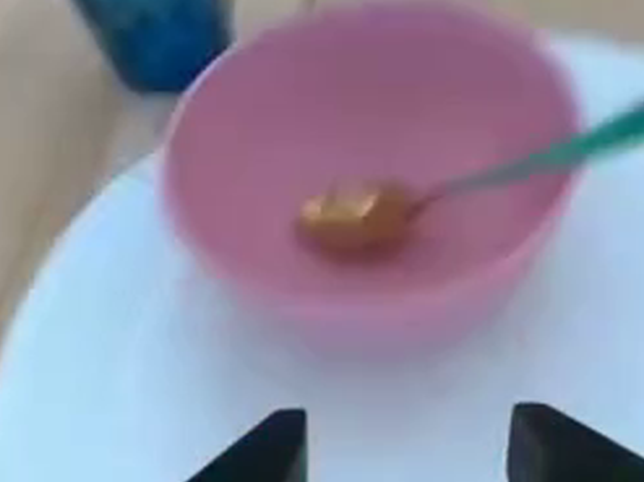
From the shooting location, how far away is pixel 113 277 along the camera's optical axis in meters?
0.37

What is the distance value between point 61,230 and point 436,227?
17.5 cm

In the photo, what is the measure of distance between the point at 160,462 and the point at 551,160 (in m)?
0.18

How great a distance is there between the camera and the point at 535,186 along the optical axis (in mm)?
313

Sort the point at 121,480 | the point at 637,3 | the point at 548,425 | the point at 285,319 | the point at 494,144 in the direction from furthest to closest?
the point at 637,3
the point at 494,144
the point at 121,480
the point at 285,319
the point at 548,425

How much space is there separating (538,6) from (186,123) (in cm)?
21.0

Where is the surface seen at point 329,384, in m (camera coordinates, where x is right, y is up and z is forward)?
(0.003, -0.055, 0.323)

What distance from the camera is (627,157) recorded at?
1.197 feet

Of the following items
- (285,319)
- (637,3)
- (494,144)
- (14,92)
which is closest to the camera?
(285,319)

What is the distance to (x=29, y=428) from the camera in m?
0.33

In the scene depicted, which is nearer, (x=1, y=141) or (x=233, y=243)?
(x=233, y=243)

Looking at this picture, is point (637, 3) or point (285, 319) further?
point (637, 3)

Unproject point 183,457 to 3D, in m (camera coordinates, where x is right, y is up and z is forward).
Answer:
(-0.052, -0.082, 0.314)

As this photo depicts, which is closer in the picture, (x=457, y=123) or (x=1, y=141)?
(x=457, y=123)

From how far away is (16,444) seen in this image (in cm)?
32.7

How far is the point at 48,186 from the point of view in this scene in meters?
0.41

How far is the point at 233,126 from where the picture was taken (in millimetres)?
341

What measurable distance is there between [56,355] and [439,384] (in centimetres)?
15.8

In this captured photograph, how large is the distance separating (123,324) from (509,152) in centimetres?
17.3

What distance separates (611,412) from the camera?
0.979ft

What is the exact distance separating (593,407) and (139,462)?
0.17m

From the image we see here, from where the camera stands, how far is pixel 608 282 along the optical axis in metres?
0.33

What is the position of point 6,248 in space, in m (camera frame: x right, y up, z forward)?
(-0.147, -0.004, 0.394)
